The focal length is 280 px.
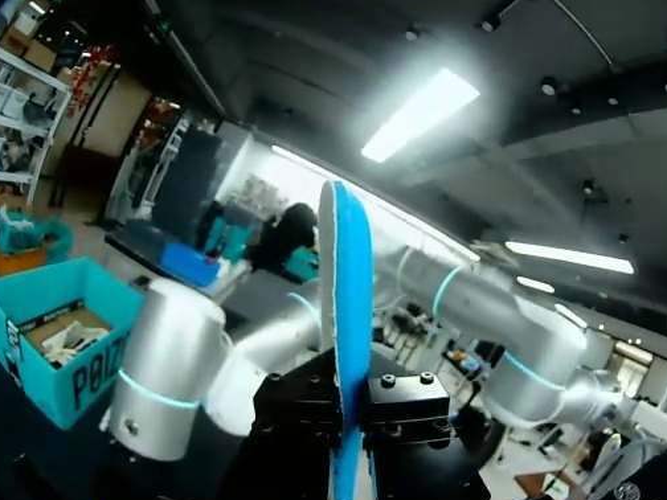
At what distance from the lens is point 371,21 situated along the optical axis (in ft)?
6.247

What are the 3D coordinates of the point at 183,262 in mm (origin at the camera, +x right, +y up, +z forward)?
(-870, -72, 1455)

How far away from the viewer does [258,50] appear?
2.980m

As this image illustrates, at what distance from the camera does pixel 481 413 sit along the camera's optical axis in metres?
1.607

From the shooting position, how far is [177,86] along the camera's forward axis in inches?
148.35

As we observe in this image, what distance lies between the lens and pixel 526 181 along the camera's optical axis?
2492mm

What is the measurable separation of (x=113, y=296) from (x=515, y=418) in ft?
3.050

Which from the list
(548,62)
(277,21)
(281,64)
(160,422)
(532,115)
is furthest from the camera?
(281,64)

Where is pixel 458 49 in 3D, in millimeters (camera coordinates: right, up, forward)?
(1025, 1703, 1740)

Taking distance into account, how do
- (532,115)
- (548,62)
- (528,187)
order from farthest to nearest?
(528,187)
(532,115)
(548,62)

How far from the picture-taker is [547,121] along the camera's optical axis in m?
1.692

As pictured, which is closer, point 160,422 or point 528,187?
point 160,422

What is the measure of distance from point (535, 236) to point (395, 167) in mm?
2690

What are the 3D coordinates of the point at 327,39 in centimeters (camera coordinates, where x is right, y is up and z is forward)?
(-9.8, 221.3, 233.0)

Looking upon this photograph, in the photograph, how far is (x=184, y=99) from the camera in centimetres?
397.4

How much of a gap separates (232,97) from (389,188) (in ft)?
10.264

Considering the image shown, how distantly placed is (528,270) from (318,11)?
553.6 centimetres

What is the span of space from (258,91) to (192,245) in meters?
3.551

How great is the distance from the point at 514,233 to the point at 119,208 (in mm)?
6870

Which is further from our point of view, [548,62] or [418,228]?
[418,228]

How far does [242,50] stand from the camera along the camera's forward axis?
10.151 feet

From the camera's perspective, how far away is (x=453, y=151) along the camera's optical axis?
10.241 ft

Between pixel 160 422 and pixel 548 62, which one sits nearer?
pixel 160 422
